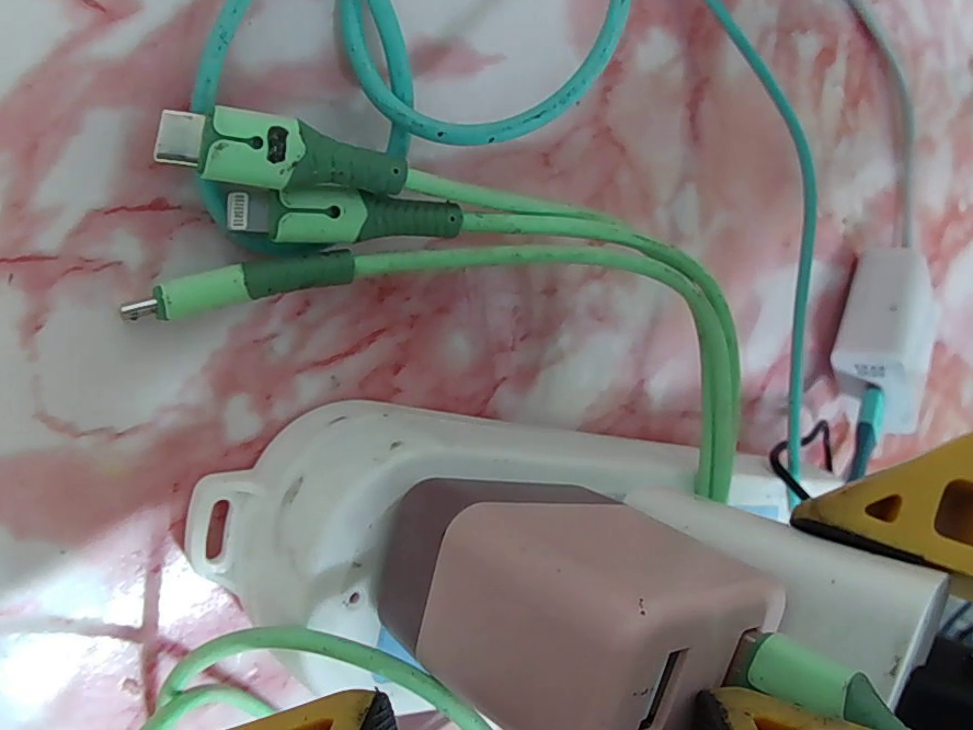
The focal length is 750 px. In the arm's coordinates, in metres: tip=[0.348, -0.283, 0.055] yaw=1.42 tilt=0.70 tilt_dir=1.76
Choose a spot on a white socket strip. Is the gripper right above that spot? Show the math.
White socket strip: pixel (316, 472)
Where the gripper would land: (497, 698)
Offset right in the picture ≈ -0.008 m
Offset up in the picture ≈ 0.025 m
Picture right, in the arm's axes = (cos(yaw), sin(yaw)) = (cos(1.42), sin(1.42)) = (0.150, 0.989)
Picture up, in the arm's axes = (-sin(yaw), cos(yaw)) = (-0.989, 0.150)
Move = offset right × picture right + offset up × picture up = -0.008 × (0.150, 0.989) + 0.025 × (-0.989, 0.150) = (-0.026, -0.004) m
Target = tip + move = (0.348, -0.283) + (-0.026, -0.004) = (0.322, -0.287) m
Distance to move = √((-0.026)² + (-0.004)²) = 0.026 m
Lined up (within 0.02 m)? 0.026 ≥ 0.02, so no
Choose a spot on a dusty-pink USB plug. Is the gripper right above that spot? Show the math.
Dusty-pink USB plug: pixel (577, 604)
Where the gripper would land: (497, 698)
Offset right in the picture ≈ -0.001 m
Offset up in the picture ≈ 0.024 m
Picture right, in the arm's axes = (cos(yaw), sin(yaw)) = (cos(1.42), sin(1.42)) = (0.150, 0.989)
Picture up, in the arm's axes = (-sin(yaw), cos(yaw)) = (-0.989, 0.150)
Move = offset right × picture right + offset up × picture up = -0.001 × (0.150, 0.989) + 0.024 × (-0.989, 0.150) = (-0.024, 0.003) m
Target = tip + move = (0.348, -0.283) + (-0.024, 0.003) = (0.324, -0.280) m
Distance to move = √((-0.024)² + 0.003²) = 0.024 m
Lined up (within 0.02 m)? 0.024 ≥ 0.02, so no
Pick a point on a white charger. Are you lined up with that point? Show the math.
White charger: pixel (881, 342)
Where the gripper would land: (497, 698)
Offset right in the picture ≈ 0.187 m
Offset up in the picture ≈ 0.017 m
Picture right, in the arm's axes = (cos(yaw), sin(yaw)) = (cos(1.42), sin(1.42)) = (0.150, 0.989)
Picture up, in the arm's axes = (-sin(yaw), cos(yaw)) = (-0.989, 0.150)
Move = offset right × picture right + offset up × picture up = 0.187 × (0.150, 0.989) + 0.017 × (-0.989, 0.150) = (0.011, 0.187) m
Target = tip + move = (0.348, -0.283) + (0.011, 0.187) = (0.359, -0.096) m
Distance to move = √(0.011² + 0.187²) = 0.187 m
Lined up (within 0.02 m)? 0.187 ≥ 0.02, so no
